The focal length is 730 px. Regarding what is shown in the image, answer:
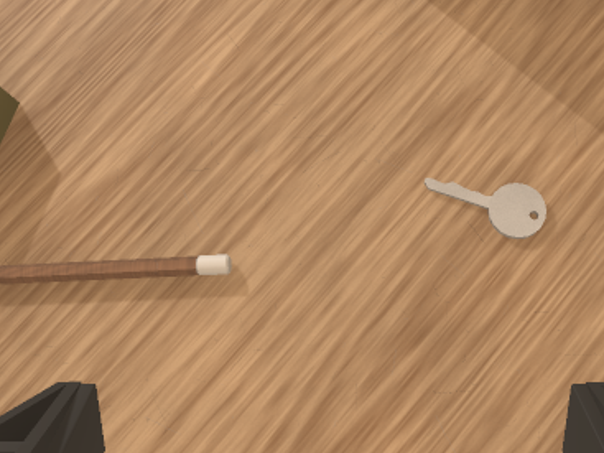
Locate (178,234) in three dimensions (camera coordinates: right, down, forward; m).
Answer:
(-0.058, 0.004, 0.348)

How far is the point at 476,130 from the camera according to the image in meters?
0.34

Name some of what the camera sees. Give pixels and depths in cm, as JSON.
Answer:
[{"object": "key", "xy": [501, 206], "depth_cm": 32.6}, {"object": "pencil", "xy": [88, 270], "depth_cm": 34.1}]

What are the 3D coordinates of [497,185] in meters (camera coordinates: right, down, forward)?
(0.090, -0.019, 0.333)

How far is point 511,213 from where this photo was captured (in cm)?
32.5

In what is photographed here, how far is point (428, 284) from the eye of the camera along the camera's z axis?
0.33 m

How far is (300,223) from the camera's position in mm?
341

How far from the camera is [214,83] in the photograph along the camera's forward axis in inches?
14.41

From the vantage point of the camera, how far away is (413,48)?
35.6 cm

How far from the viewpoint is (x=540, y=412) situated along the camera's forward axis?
30.6 centimetres

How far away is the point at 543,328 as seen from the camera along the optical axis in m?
0.31
